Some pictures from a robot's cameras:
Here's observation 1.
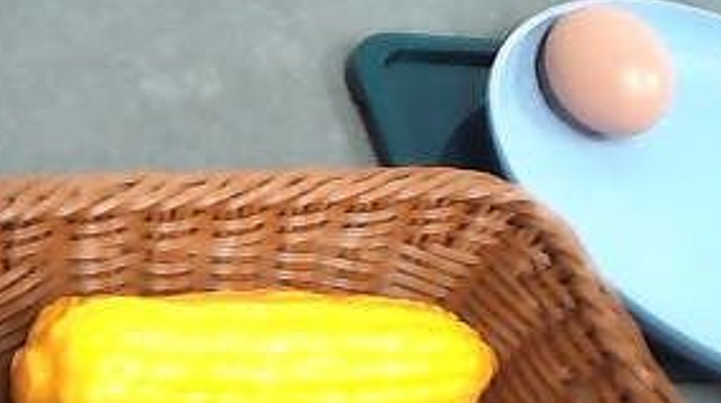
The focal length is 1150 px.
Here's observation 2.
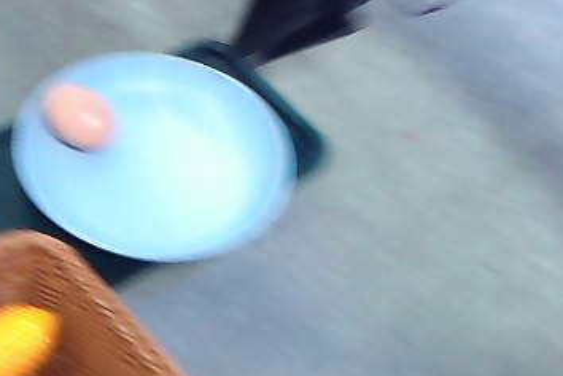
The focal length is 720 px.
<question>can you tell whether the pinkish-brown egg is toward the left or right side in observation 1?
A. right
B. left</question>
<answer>A. right</answer>
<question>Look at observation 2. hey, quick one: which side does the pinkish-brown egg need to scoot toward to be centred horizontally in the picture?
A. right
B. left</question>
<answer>A. right</answer>
